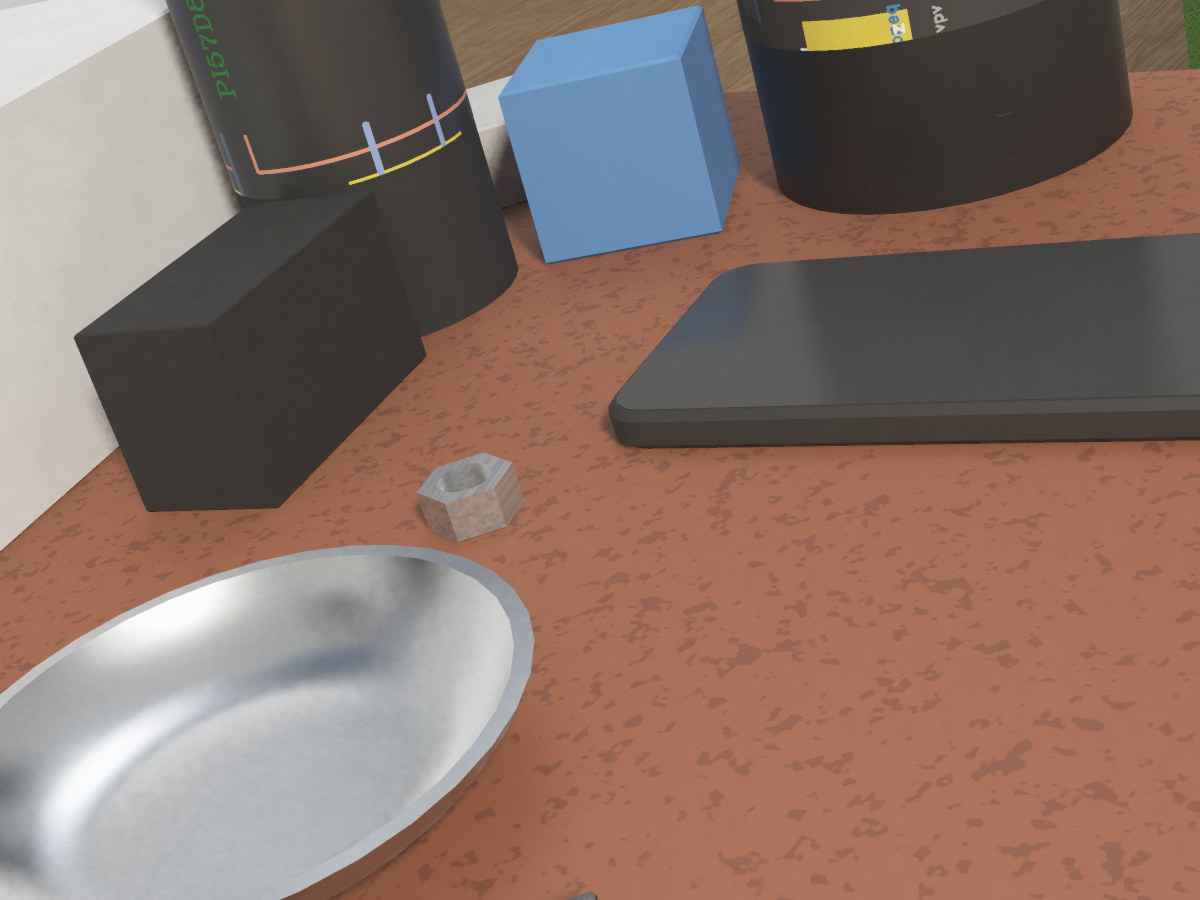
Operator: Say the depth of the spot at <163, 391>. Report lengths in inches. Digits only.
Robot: 14.0
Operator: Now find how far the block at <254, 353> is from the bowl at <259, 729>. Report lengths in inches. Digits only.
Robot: 3.9
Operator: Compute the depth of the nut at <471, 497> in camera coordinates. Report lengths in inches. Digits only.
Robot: 12.8
